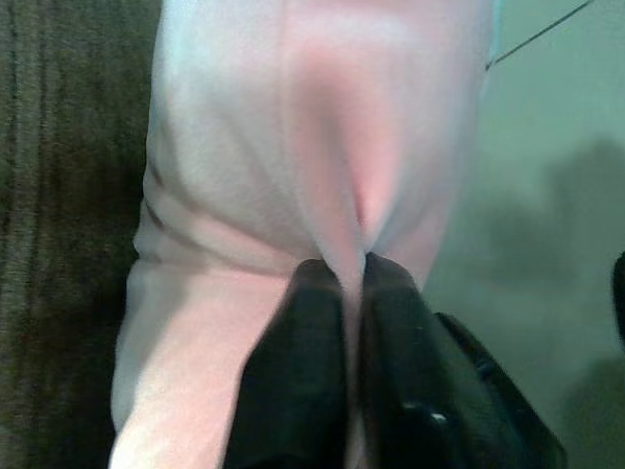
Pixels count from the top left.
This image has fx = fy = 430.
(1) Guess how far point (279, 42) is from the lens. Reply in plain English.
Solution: I'd say 3.1 inches.
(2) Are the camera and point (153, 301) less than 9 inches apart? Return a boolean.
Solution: True
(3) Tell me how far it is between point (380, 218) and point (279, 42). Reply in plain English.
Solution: That's roughly 1.6 inches.
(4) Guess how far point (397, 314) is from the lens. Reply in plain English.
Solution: I'd say 2.7 inches.
